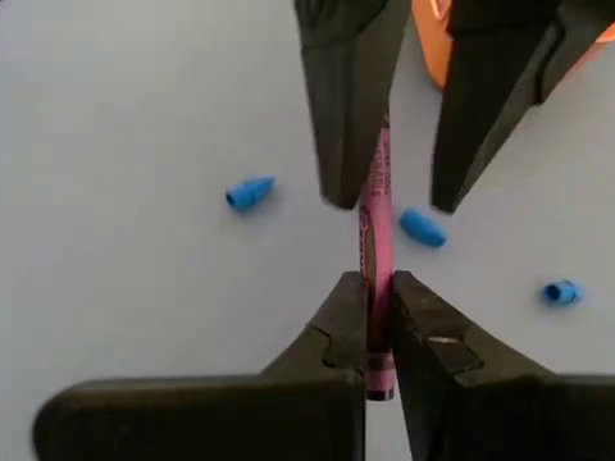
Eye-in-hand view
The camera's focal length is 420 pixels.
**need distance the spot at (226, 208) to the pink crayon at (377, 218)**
Approximately 4.6 in.

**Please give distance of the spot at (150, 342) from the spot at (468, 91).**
Approximately 5.9 in.

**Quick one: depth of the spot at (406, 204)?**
Approximately 8.6 in.

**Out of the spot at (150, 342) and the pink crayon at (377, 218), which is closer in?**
The pink crayon at (377, 218).

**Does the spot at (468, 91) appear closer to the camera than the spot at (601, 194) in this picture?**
Yes.

